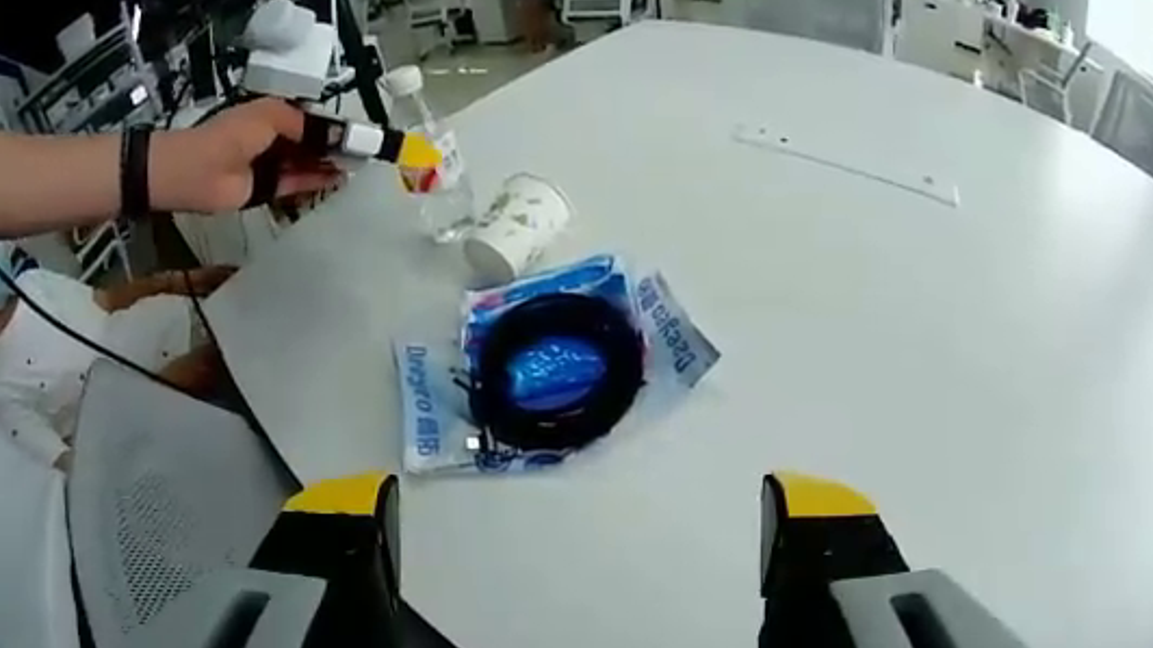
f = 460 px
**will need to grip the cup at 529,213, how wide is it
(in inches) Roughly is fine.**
2

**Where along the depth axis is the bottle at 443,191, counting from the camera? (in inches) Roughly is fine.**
16

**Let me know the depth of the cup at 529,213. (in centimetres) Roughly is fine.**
37

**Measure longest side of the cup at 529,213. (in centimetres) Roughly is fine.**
10

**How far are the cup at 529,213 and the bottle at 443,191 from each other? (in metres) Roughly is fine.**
0.10

